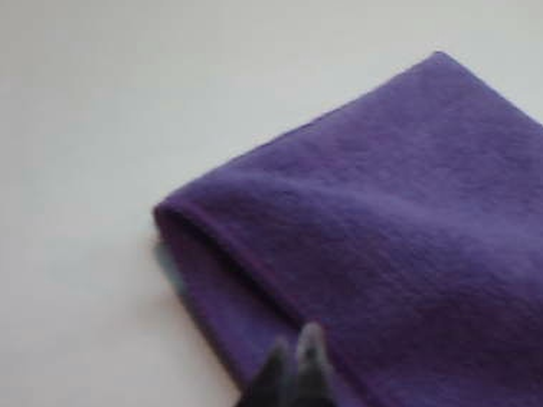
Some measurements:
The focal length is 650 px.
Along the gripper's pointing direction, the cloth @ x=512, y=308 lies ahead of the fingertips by 3.1 inches.
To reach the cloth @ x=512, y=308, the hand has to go right.
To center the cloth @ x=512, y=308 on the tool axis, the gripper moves 2.2 inches to the right and 2.6 inches down.
